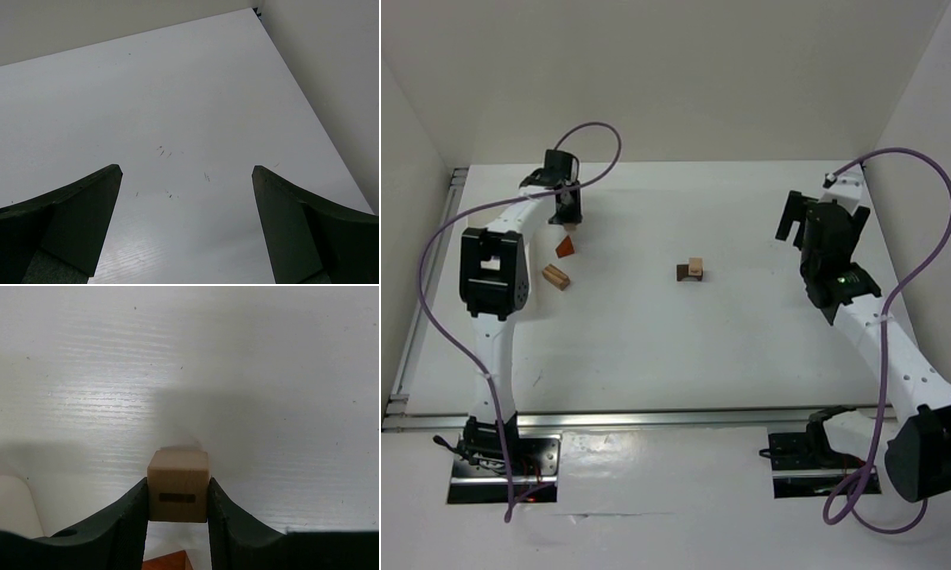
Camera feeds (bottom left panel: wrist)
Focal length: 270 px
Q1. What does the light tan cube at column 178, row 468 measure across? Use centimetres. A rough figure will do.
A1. 3 cm

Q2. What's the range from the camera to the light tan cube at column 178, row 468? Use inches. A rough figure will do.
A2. 5 in

